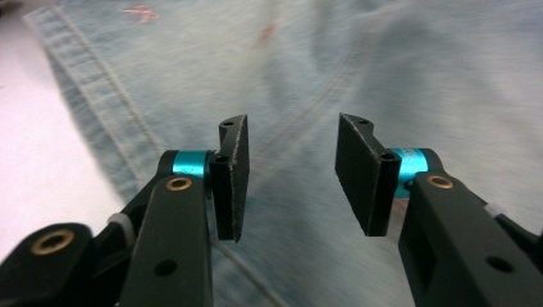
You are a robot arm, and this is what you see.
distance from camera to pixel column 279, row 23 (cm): 19.7
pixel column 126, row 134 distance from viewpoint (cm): 14.7
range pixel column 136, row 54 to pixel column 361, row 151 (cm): 17.3
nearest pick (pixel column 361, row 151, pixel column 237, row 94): pixel column 361, row 151
